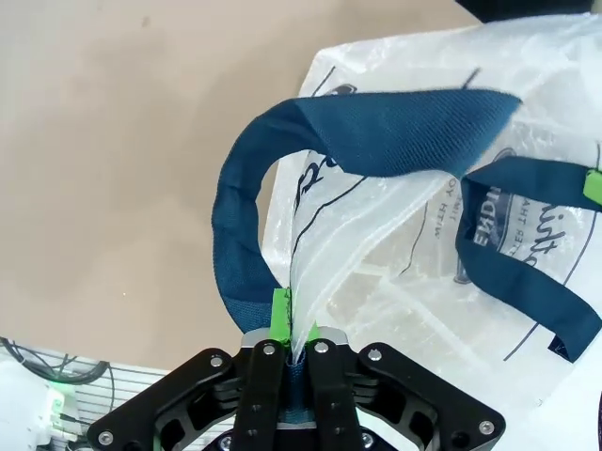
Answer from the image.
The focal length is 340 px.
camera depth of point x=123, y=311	361 mm.
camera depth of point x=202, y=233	363 mm.
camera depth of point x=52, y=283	317 mm.
